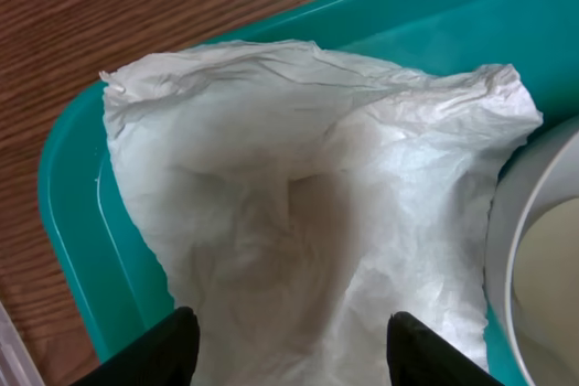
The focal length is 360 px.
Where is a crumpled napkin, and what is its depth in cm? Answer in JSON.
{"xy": [304, 210], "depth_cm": 12.9}
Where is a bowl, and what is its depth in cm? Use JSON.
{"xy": [505, 221], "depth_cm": 11.0}
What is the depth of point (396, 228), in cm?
12.3
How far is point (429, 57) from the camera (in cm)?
13.8
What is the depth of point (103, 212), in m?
0.155
